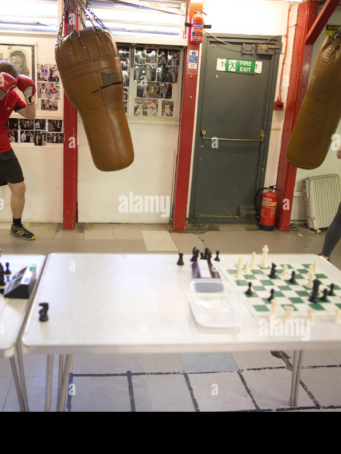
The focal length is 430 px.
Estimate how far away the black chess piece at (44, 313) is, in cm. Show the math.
Edge pixels: (44, 302), (43, 322)
True size ~ 7.6 cm
Size in the image = sqrt((44 - 43)**2 + (322 - 302)**2) = 20 px
Depth = focal length * true size / size in the image = 430 * 7.6 / 20 = 163.4 cm
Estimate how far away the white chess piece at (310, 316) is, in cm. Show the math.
Edge pixels: (309, 307), (310, 325)
True size ~ 7.6 cm
Size in the image = sqrt((310 - 309)**2 + (325 - 307)**2) = 18 px
Depth = focal length * true size / size in the image = 430 * 7.6 / 18 = 181.6 cm
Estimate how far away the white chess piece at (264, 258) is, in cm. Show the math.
Edge pixels: (265, 244), (263, 268)
True size ~ 12.8 cm
Size in the image = sqrt((265 - 263)**2 + (268 - 244)**2) = 24 px
Depth = focal length * true size / size in the image = 430 * 12.8 / 24 = 229.3 cm
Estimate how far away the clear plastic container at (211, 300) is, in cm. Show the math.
Edge pixels: (189, 303), (238, 303)
True size ~ 20.8 cm
Size in the image = 238 - 189 = 49 px
Depth = focal length * true size / size in the image = 430 * 20.8 / 49 = 182.5 cm
